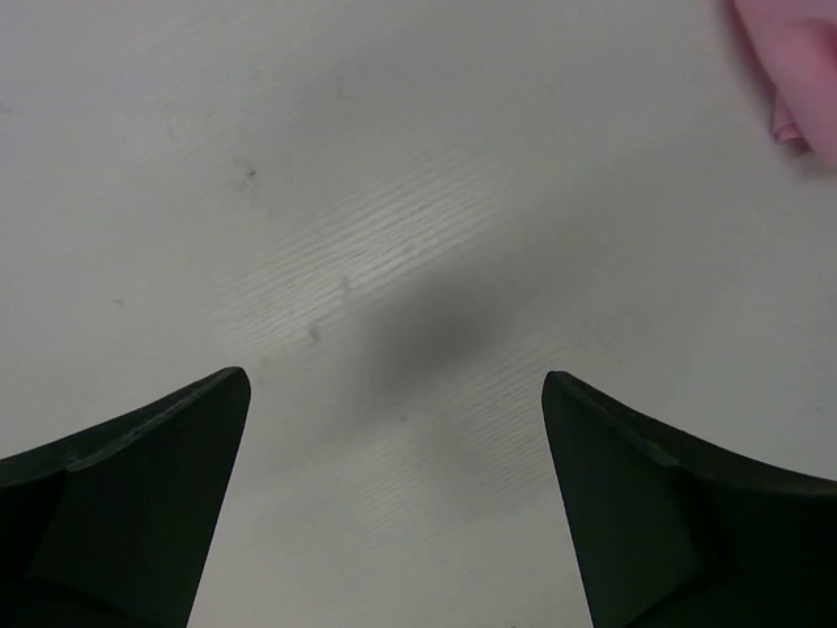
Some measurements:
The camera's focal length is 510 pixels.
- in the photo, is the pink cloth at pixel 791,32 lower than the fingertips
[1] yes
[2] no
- [2] no
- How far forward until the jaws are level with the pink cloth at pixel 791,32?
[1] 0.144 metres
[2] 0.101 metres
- [1] 0.144 metres
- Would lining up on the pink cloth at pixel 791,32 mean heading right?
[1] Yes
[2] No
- [1] Yes
